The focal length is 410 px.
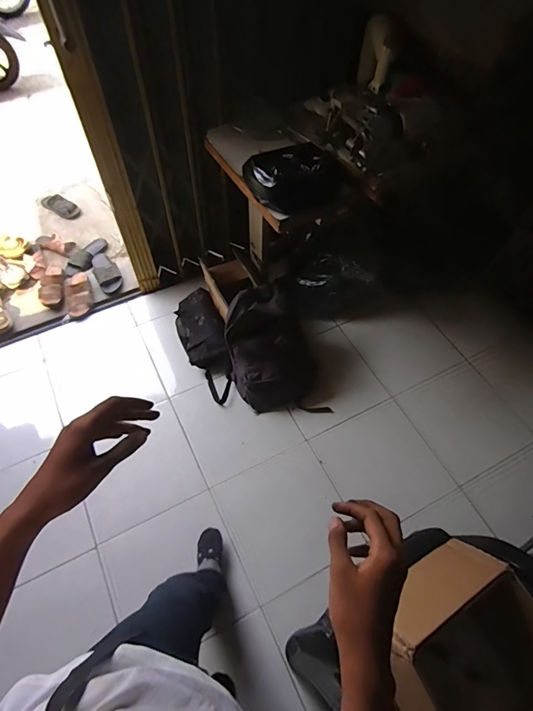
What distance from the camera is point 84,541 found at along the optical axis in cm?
136.0

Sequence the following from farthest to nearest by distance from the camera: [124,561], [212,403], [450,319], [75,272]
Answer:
1. [75,272]
2. [450,319]
3. [212,403]
4. [124,561]

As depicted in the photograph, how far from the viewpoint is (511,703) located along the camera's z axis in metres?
0.903

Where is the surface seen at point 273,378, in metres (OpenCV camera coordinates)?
(0.026, 0.085, 1.534)

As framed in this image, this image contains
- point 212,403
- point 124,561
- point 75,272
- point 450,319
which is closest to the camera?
point 124,561

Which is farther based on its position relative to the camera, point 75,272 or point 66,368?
point 75,272

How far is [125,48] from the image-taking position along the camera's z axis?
117.7cm

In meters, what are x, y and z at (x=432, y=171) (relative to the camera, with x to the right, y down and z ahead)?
(0.618, -0.685, 1.523)

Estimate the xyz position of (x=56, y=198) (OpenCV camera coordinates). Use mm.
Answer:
(-1144, -856, 2230)

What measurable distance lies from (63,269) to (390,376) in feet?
5.270

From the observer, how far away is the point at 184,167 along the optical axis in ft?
5.178

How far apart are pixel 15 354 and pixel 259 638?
4.727ft

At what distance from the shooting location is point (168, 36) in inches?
46.63

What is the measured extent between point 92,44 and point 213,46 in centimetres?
36.6

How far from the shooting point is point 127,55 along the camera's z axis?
118.4 centimetres

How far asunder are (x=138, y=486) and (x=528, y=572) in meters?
1.187

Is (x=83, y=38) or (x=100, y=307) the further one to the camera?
(x=100, y=307)

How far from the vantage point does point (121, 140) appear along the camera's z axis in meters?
1.366

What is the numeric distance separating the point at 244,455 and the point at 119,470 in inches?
17.69

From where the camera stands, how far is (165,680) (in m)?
0.463

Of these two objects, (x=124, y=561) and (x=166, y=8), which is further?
(x=124, y=561)

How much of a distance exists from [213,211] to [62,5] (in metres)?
0.879

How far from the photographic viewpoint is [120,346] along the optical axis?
177.6cm
